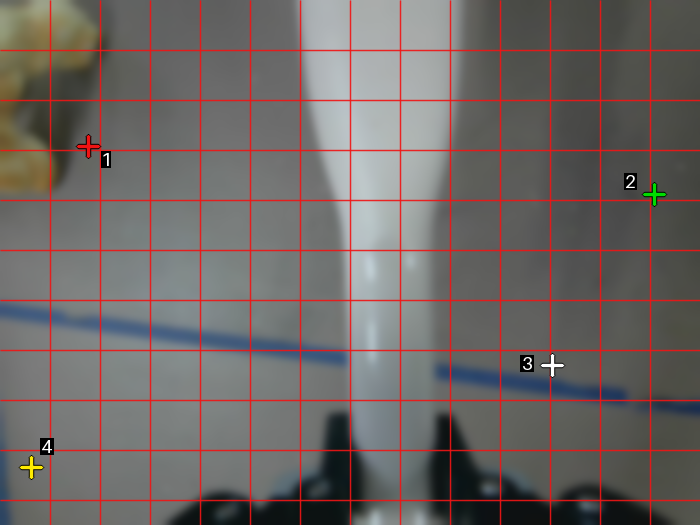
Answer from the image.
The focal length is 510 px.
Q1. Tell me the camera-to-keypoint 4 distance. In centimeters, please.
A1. 35.4 centimeters

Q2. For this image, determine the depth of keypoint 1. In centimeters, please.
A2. 29.2 centimeters

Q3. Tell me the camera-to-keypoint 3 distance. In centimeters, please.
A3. 29.3 centimeters

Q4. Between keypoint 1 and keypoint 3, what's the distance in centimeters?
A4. 29.7 centimeters

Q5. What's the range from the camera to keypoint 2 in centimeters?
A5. 26.4 centimeters

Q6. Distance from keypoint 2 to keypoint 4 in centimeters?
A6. 43.2 centimeters

